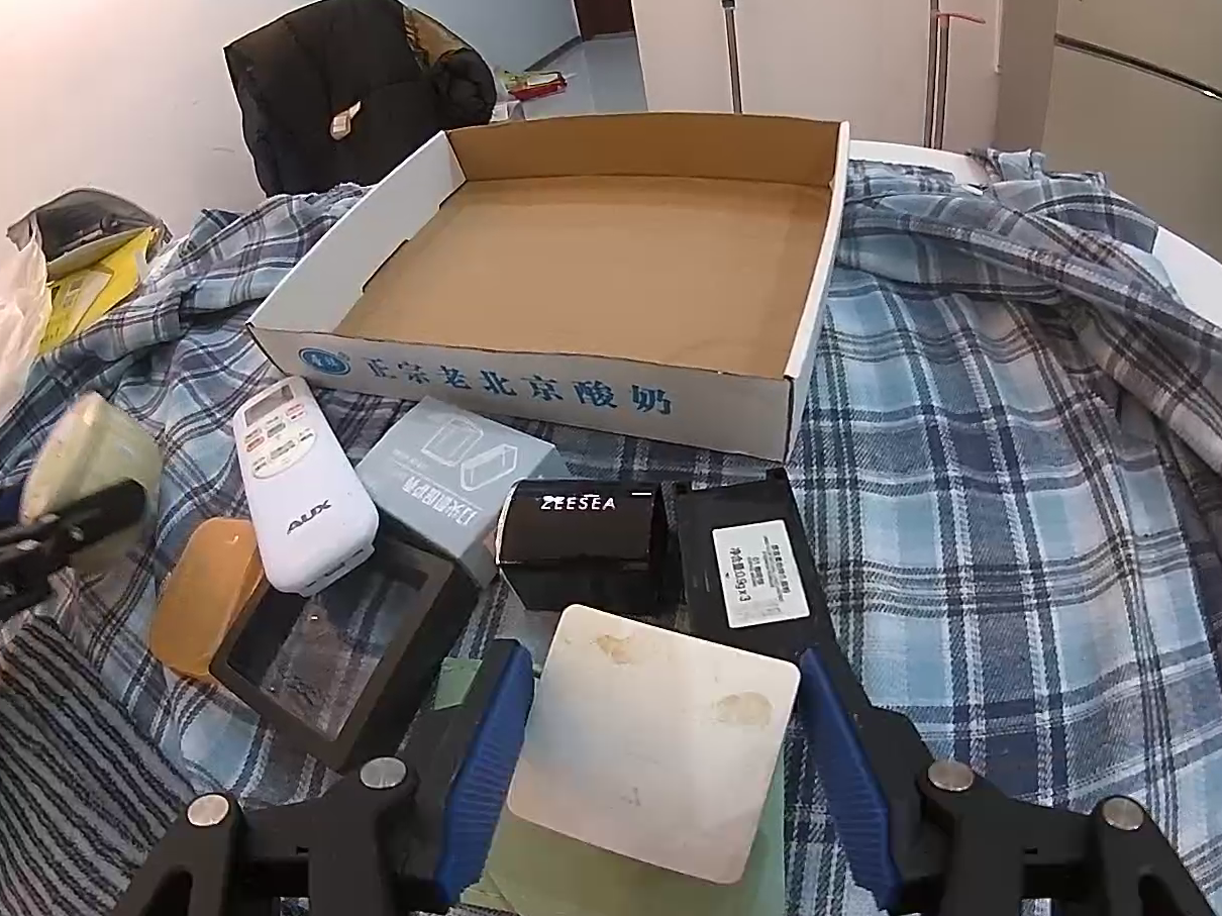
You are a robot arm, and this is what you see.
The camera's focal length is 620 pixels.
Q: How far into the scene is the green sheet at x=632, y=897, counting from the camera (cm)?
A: 12.1cm
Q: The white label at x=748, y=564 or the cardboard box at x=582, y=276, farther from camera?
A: the cardboard box
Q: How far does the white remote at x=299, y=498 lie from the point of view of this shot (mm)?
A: 176mm
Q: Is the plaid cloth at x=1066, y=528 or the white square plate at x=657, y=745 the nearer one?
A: the white square plate
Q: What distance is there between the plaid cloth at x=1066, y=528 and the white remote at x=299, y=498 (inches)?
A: 9.7in
